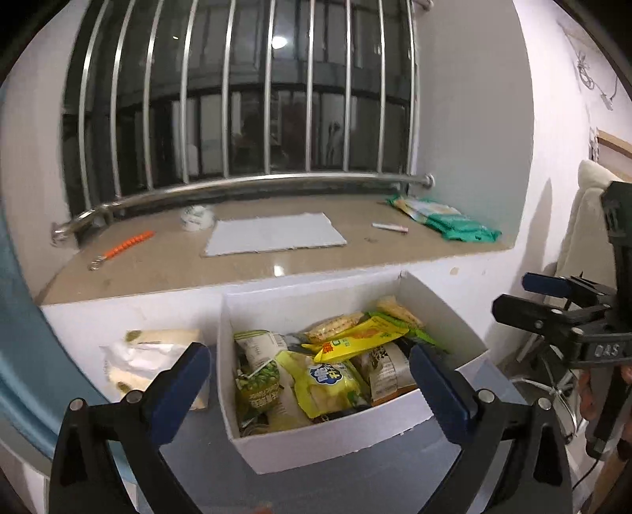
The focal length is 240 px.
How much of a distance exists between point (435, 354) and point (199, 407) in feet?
0.99

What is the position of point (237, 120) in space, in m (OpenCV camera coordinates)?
(-0.231, -0.482, 0.628)

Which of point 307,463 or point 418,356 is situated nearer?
point 418,356

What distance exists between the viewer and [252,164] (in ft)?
2.32

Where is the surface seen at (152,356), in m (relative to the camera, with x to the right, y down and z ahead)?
(-0.199, 0.103, 0.244)

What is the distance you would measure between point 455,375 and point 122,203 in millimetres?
868

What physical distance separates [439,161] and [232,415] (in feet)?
3.15

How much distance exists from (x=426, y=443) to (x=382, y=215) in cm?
58.4

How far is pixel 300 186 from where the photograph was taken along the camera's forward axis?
0.86 m

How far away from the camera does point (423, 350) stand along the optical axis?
9.9 cm

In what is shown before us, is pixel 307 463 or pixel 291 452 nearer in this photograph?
pixel 291 452

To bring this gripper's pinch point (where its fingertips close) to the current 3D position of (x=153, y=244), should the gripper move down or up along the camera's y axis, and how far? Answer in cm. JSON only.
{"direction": "up", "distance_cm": 10.1}

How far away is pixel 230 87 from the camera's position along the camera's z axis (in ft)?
1.86

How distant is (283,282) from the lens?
34.7 centimetres

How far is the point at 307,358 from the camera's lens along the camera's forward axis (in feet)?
0.91

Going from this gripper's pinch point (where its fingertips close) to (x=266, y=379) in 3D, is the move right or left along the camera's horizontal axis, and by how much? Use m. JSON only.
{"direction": "left", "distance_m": 0.047}

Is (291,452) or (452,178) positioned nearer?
(291,452)

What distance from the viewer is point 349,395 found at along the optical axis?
25.1 cm

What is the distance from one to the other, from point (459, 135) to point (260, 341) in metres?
0.86

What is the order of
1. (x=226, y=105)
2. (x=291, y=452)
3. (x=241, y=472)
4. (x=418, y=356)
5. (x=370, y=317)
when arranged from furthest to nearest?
(x=226, y=105) > (x=370, y=317) > (x=241, y=472) > (x=291, y=452) > (x=418, y=356)

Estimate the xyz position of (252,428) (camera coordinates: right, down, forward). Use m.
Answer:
(-0.062, 0.163, 0.213)

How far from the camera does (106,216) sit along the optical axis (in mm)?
644

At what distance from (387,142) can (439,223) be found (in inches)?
18.28

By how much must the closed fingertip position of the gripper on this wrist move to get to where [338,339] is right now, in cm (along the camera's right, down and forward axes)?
(3.4, 4.7, 16.5)

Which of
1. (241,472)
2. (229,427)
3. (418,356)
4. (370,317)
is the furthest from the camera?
(370,317)

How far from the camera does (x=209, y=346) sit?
37.2 centimetres

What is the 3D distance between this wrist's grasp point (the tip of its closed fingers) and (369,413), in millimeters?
99
